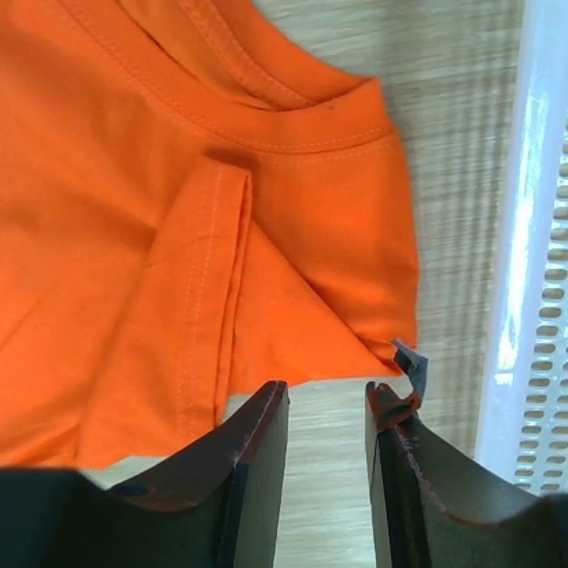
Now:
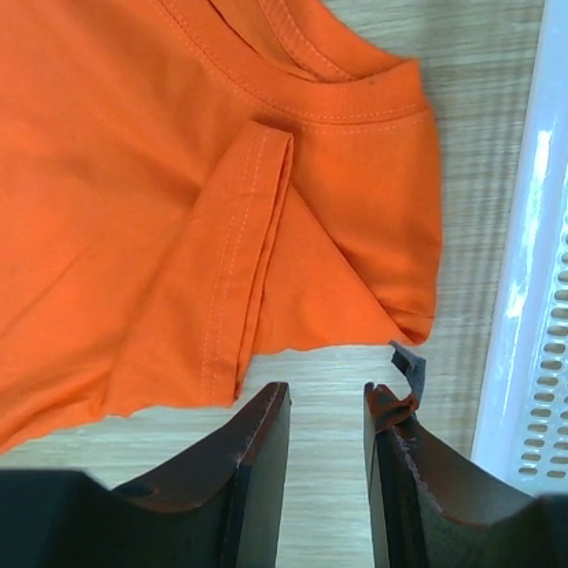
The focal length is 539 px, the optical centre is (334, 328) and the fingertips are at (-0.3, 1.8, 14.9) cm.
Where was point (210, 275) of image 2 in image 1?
[176, 321]
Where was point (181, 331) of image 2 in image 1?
[151, 380]
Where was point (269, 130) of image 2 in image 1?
[224, 167]
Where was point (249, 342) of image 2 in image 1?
[223, 385]
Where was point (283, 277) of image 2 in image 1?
[253, 318]
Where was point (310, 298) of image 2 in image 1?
[284, 337]
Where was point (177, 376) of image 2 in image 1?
[151, 426]
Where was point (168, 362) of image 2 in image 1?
[140, 413]
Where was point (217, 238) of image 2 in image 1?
[179, 283]
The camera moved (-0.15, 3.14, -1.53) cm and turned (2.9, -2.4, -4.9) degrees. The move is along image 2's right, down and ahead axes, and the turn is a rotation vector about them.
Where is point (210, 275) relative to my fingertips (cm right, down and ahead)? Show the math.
Match in image 1: (176, 321)
Lens distortion: small
Without the rotation = (176, 321) rotated by (-2.9, 2.4, 4.9) degrees = (200, 336)
Disparity in y = 336 − 275 = 61 px
Pixels from centre = 336 − 328 = 8 px
Depth = (focal length × move down − pixels from centre × move ahead) ÷ disparity = (539 × 3.14 − 8 × (-1.53)) ÷ 61 = (1692.46 − (-12.24)) ÷ 61 = 1704.7 ÷ 61 = 27.9 cm
Right of the camera = (x − centre x) × depth ÷ focal length = (210 − 334) × 27.9 ÷ 539 = -6.4 cm
Down from the camera = (y − centre y) × depth ÷ focal length = (275 − 328) × 27.9 ÷ 539 = -2.7 cm
Offset = (right, down, depth) − fingertips = (-6.4, -2.7, 27.9) − (-0.3, 1.8, 14.9) = (-6.1, -4.5, 13.0) cm
Is that point where the fingertips would close? no
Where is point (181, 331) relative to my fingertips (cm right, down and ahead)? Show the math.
Match in image 1: (151, 380)
Lens distortion: small
Without the rotation = (151, 380) rotated by (-2.9, 2.4, 4.9) degrees = (170, 392)
Disparity in y = 392 − 331 = 61 px
Pixels from centre = 392 − 328 = 64 px
Depth = (focal length × move down − pixels from centre × move ahead) ÷ disparity = (539 × 3.14 − 64 × (-1.53)) ÷ 61 = (1692.46 − (-97.92)) ÷ 61 = 1790.38 ÷ 61 = 29.4 cm
Right of the camera = (x − centre x) × depth ÷ focal length = (181 − 334) × 29.4 ÷ 539 = -8.3 cm
Down from the camera = (y − centre y) × depth ÷ focal length = (331 − 328) × 29.4 ÷ 539 = 0.2 cm
Offset = (right, down, depth) − fingertips = (-8.3, 0.2, 29.4) − (-0.3, 1.8, 14.9) = (-8.0, -1.6, 14.5) cm
Is that point where the fingertips would close? no
